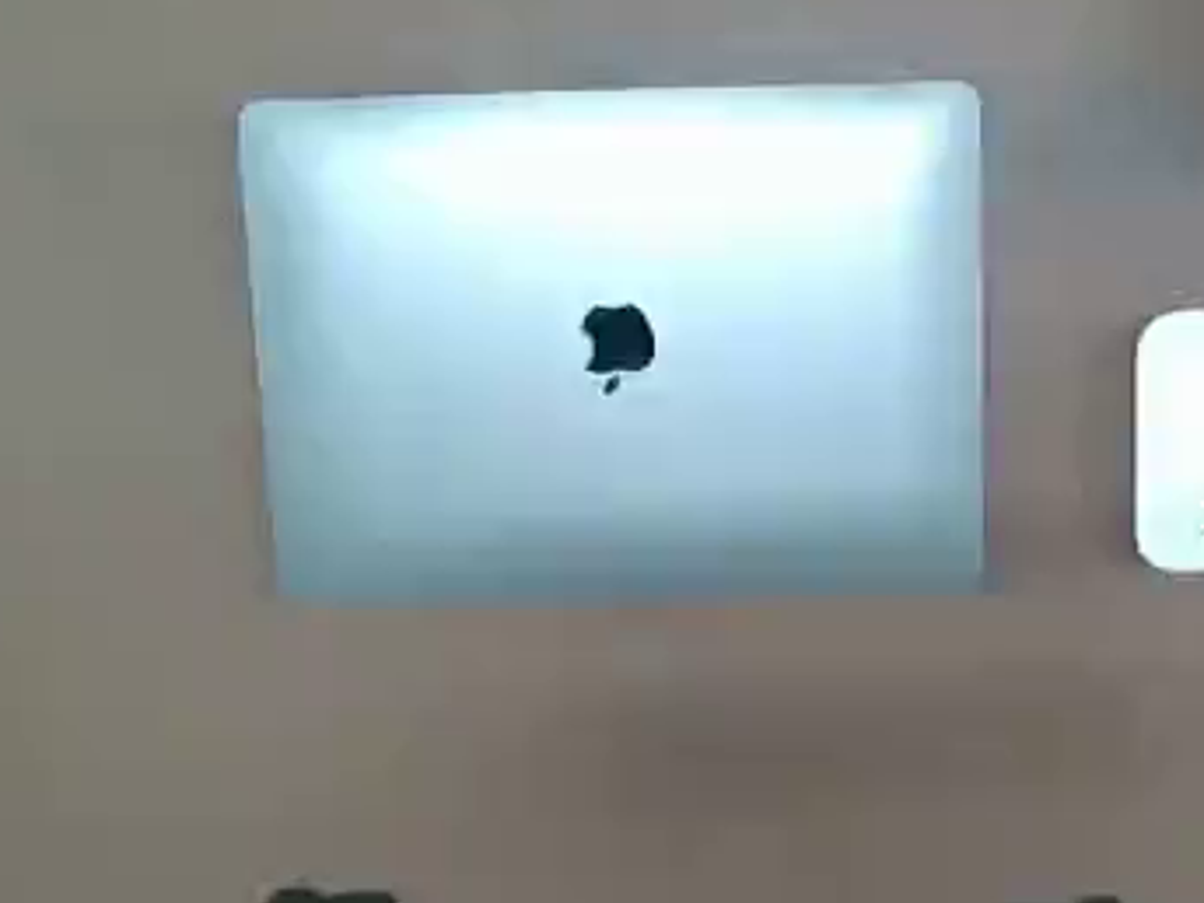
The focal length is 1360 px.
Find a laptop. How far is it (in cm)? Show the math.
Location: (607, 344)
Edges: (261, 354), (982, 337)
Apparent size = sqrt((982 - 261)^2 + (354 - 337)^2) = 721 px
Real size: about 30.4 cm
Depth = focal length * real size / apparent size = 1360 * 30.4 / 721 = 57.3 cm
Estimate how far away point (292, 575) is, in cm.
58.8
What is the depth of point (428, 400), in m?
0.573
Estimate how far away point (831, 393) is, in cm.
57.5
